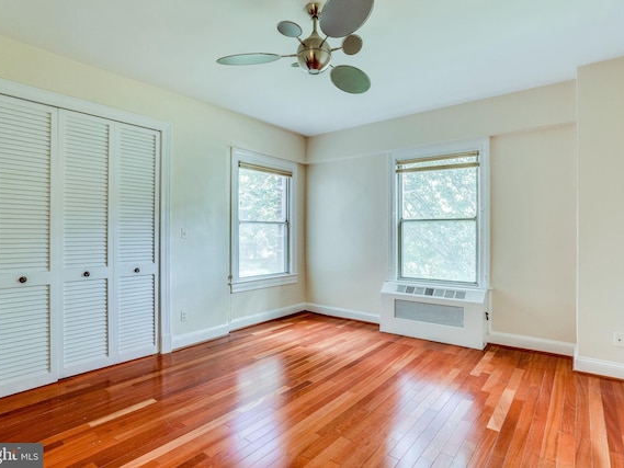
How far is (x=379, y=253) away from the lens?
4403 millimetres

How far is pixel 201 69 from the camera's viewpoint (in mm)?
2955

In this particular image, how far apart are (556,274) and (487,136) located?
153cm

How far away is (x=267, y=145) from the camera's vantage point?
4465mm

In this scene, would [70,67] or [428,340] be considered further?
[428,340]

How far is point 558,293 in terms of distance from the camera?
3221 mm

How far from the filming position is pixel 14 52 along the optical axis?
8.31ft

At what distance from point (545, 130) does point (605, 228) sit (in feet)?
3.65

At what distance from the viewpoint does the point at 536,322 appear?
11.0ft

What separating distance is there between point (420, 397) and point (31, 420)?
8.44 feet

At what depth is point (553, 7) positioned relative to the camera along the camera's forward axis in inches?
81.8

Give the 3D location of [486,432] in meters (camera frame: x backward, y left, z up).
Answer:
(-2.01, -1.03, -1.18)

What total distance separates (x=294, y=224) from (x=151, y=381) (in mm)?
2755

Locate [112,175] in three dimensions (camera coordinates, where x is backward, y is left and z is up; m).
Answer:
(-3.07, 1.77, 0.51)

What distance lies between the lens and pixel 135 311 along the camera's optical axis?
324 cm

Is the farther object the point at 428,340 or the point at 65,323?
the point at 428,340

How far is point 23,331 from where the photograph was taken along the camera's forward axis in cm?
261

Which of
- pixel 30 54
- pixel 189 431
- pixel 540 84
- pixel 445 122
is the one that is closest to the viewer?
pixel 189 431

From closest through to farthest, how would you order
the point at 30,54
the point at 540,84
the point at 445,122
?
the point at 30,54
the point at 540,84
the point at 445,122

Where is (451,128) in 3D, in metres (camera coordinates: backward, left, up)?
(-3.77, -1.54, 1.17)

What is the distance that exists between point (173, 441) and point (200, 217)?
2.28m

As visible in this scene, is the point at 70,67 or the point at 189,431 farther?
the point at 70,67

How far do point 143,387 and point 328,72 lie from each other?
300 centimetres
